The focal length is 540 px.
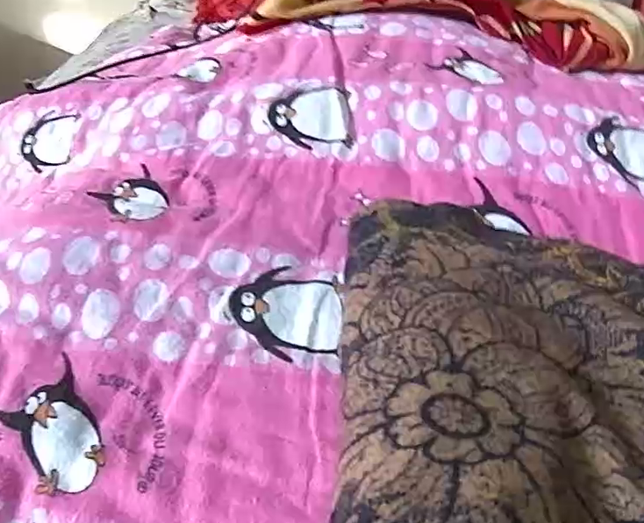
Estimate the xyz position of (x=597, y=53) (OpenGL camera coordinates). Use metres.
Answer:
(0.208, 0.181, -0.371)

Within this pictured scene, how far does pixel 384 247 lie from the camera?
0.200 m

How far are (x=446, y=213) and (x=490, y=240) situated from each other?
0.081 ft

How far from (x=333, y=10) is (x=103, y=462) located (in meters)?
0.359

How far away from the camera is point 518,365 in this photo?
0.457 ft

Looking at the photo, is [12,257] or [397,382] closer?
[397,382]

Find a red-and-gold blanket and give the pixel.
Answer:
(587, 14)

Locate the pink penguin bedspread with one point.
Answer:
(131, 330)

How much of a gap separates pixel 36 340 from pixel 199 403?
0.084 m

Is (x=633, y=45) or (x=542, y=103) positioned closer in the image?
(x=542, y=103)

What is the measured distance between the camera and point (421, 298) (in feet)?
0.537

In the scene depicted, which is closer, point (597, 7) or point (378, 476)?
point (378, 476)

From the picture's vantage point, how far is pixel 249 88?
0.333 m

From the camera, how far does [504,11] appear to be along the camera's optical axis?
15.19 inches

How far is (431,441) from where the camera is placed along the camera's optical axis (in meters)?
0.120

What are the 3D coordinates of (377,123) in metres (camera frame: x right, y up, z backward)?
(0.030, 0.082, -0.309)

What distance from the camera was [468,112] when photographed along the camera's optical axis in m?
0.302

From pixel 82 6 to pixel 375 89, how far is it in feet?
4.033

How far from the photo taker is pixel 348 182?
0.293 m
